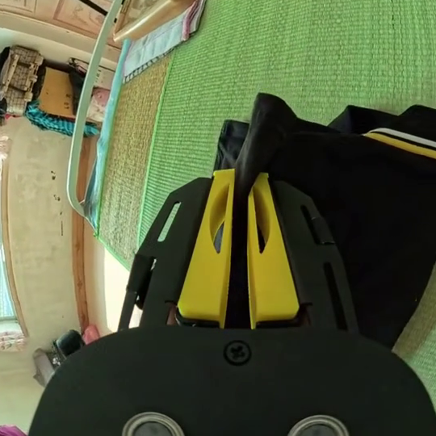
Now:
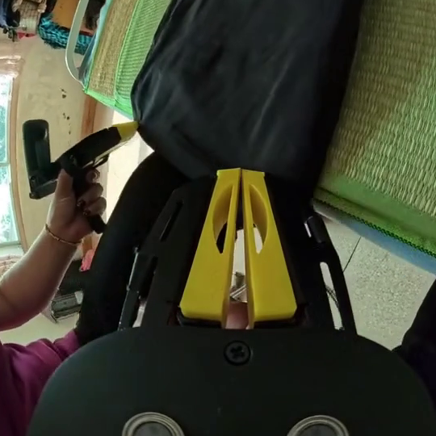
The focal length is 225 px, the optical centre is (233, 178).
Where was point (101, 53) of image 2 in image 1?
[107, 210]
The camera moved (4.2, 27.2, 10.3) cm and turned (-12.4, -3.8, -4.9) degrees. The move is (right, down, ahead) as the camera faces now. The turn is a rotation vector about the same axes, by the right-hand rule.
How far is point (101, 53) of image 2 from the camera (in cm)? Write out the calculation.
Match in image 1: (107, 210)
Lens distortion: too large to triangulate
Estimated depth ≈ 49.3 cm
